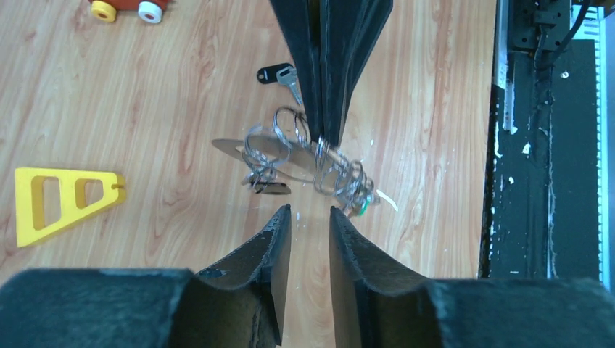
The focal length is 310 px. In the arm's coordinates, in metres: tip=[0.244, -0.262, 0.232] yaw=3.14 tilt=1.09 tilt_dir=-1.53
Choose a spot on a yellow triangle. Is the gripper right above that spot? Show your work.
Yellow triangle: pixel (65, 203)
Spot straight below the gripper: (326, 229)
Offset right in the picture ≈ -0.308 m
Offset up in the picture ≈ 0.028 m
Picture right, in the arm's axes = (cos(yaw), sin(yaw)) = (cos(3.14), sin(3.14)) = (-1.000, 0.002)
Picture up, in the arm's axes = (-sin(yaw), cos(yaw)) = (-0.002, -1.000)
Move = offset right · picture right + offset up · picture up = -0.308 · (-1.000, 0.002) + 0.028 · (-0.002, -1.000) = (0.308, -0.029) m
New position = tip + move = (0.244, -0.262) + (0.308, -0.029) = (0.552, -0.291) m
Length of the move = √(0.308² + (-0.029)²) = 0.309 m
Lined up (within 0.02 m)? 0.309 ≥ 0.02, so no
